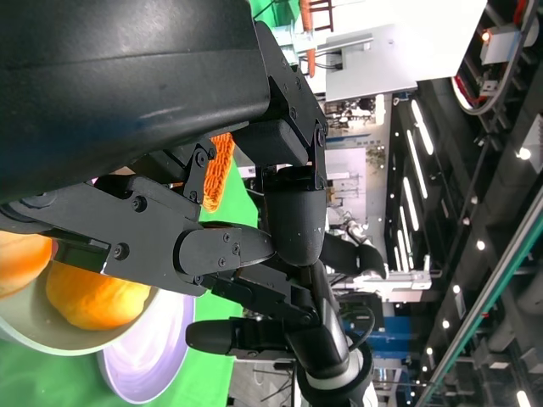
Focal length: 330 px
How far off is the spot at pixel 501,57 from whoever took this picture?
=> Maybe 4015 millimetres.
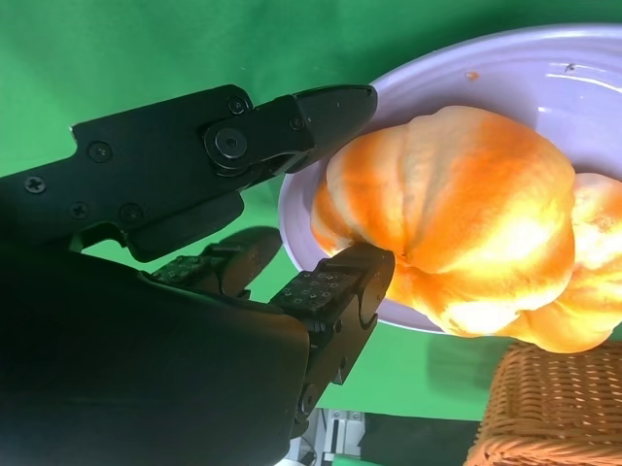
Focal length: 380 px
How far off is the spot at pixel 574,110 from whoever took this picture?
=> Maybe 128 millimetres.
